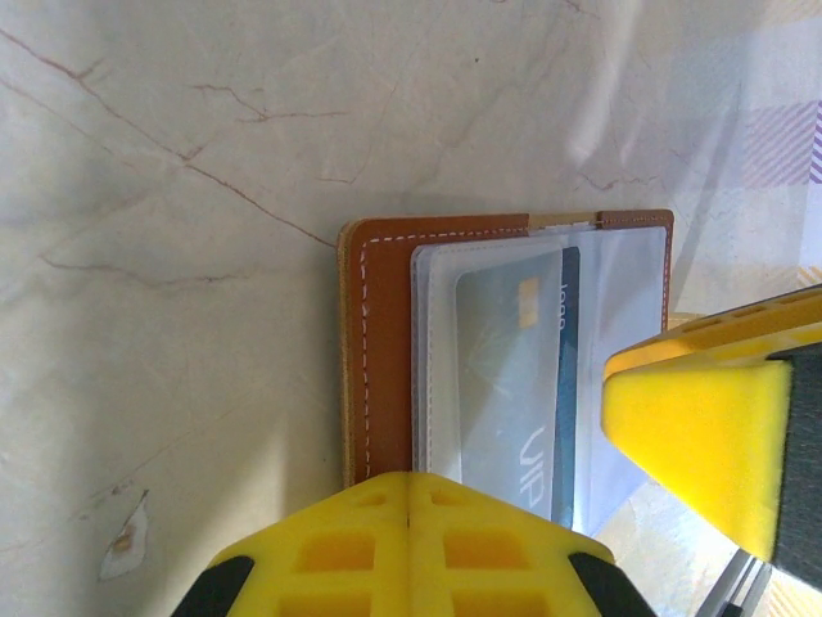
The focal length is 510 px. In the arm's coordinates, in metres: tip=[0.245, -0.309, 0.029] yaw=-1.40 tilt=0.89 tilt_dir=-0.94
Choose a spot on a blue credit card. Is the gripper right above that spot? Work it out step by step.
Blue credit card: at (569, 288)
Spot straight below the gripper: (368, 484)
Error right in the image ≈ 0.058 m
Error up in the image ≈ 0.037 m
Image right, in the arm's axes = (cos(yaw), sin(yaw)) = (cos(-1.40), sin(-1.40)) = (0.170, -0.985)
Image up, in the arm's axes = (-sin(yaw), cos(yaw)) = (0.985, 0.170)
Move = error right · image right + error up · image up = 0.058 · (0.170, -0.985) + 0.037 · (0.985, 0.170) = (0.046, -0.051) m
Target = tip + move = (0.245, -0.309) + (0.046, -0.051) = (0.291, -0.360) m
Distance to move = √(0.046² + (-0.051)²) = 0.069 m
Lined up (within 0.02 m)? 0.069 ≥ 0.02, so no
